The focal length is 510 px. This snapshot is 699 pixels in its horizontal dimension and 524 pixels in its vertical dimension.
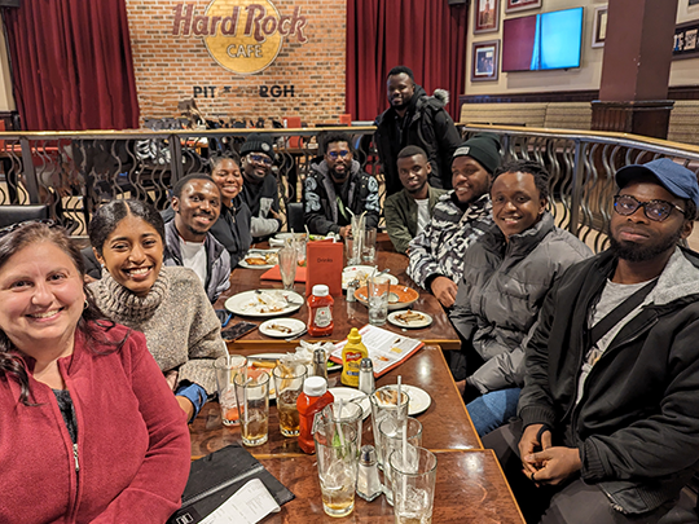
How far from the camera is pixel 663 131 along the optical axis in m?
4.34

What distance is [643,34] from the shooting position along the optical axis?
4074 millimetres

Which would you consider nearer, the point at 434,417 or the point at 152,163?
the point at 434,417

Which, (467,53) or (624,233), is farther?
(467,53)

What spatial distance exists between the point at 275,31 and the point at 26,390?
8.10 m

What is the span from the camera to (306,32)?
812 cm

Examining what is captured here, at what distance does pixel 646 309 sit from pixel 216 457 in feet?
3.86

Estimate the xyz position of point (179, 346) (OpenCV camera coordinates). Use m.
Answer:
(-0.51, 0.25, 1.50)

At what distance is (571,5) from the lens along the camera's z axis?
7119 mm

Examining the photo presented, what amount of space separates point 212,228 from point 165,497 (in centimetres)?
177

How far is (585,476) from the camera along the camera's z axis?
1401 mm

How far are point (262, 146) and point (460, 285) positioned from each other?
190 cm

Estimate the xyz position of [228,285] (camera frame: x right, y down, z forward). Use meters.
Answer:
(-0.54, 0.10, 2.26)

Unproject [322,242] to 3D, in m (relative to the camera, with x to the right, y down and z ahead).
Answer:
(-0.10, -0.08, 1.98)

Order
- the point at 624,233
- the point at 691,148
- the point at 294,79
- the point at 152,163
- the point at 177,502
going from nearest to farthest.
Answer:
1. the point at 177,502
2. the point at 624,233
3. the point at 691,148
4. the point at 152,163
5. the point at 294,79

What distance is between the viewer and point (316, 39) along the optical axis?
820 centimetres

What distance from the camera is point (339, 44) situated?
8.26 m

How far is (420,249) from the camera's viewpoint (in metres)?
2.64

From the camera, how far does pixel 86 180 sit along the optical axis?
4.81m

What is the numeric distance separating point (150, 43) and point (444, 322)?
7897 mm

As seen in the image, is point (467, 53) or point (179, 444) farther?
point (467, 53)

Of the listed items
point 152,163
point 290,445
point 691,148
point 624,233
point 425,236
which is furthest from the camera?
point 152,163

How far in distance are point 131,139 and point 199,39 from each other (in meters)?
4.20
